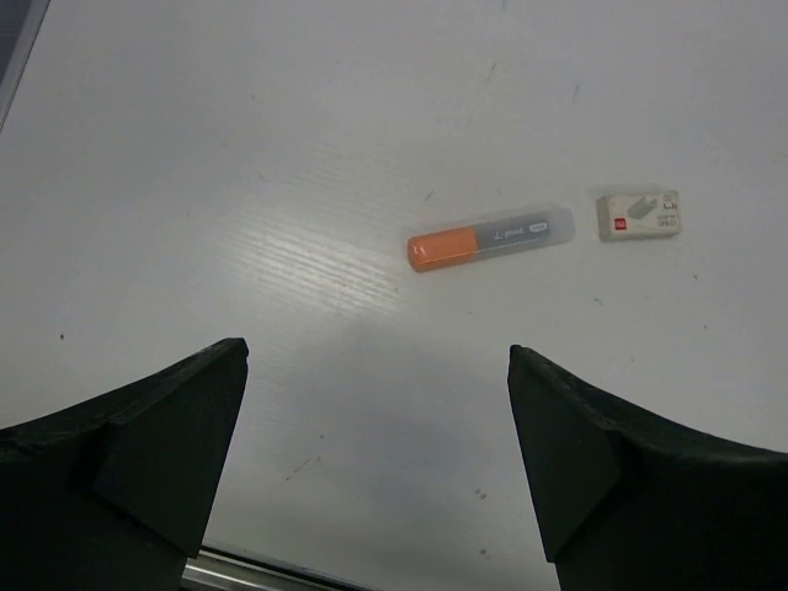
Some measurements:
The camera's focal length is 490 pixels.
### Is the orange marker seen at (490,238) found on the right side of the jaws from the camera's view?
Yes

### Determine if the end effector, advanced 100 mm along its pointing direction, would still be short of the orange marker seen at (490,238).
Yes

